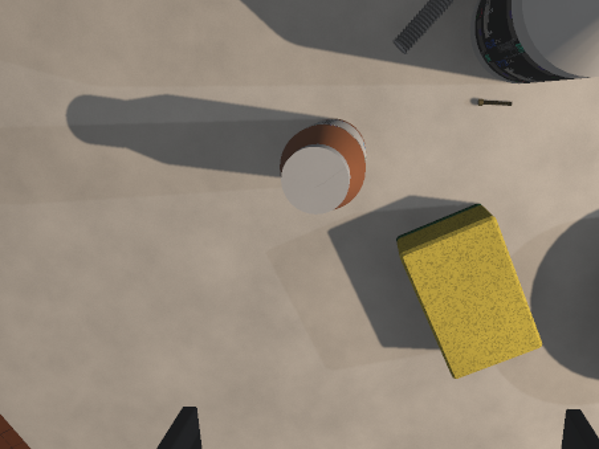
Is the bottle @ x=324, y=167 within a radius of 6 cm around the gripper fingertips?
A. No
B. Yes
A

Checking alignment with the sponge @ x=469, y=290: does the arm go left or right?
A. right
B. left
A

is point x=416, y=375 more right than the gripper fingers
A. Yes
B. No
A

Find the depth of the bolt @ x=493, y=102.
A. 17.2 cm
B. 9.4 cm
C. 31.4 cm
C

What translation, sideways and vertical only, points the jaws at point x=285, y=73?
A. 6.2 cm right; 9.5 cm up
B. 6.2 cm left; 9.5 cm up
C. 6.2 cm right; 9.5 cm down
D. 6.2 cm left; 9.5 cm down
B

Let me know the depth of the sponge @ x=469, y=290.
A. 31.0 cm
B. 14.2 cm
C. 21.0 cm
A

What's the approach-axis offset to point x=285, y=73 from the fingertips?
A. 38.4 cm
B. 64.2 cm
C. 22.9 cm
C

